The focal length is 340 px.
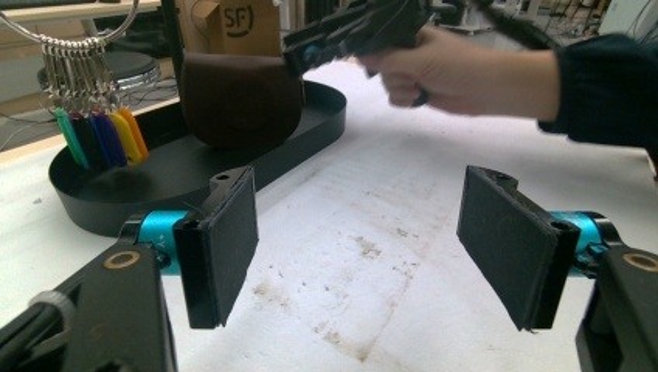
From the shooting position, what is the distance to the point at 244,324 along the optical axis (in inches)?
7.10

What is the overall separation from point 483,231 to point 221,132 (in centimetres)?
27.3

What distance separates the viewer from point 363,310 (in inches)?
7.44

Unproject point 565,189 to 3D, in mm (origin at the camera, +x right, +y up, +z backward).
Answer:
(208, -3, -294)

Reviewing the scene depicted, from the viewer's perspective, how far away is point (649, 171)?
32.5 cm

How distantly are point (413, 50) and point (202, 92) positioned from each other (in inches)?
7.66

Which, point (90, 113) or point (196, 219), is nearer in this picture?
point (196, 219)

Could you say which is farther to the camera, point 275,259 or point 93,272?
point 275,259

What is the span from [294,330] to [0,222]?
0.772 feet

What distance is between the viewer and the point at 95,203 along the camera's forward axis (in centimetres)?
21.6

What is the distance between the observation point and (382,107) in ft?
1.464

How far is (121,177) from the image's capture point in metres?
0.292

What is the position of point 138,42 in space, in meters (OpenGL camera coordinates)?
(-1.362, 1.028, -2.393)

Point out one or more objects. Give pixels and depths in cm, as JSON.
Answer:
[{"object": "white mat", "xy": [373, 256], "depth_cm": 22.4}, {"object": "pouch", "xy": [236, 96], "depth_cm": 29.8}, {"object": "key tags", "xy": [96, 135], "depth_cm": 25.9}, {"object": "tray", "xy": [100, 203], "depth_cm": 21.6}]

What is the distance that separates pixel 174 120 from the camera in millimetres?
356

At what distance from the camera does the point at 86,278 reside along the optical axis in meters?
0.061

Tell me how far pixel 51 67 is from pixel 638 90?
0.460 metres

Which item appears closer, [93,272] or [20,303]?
[93,272]
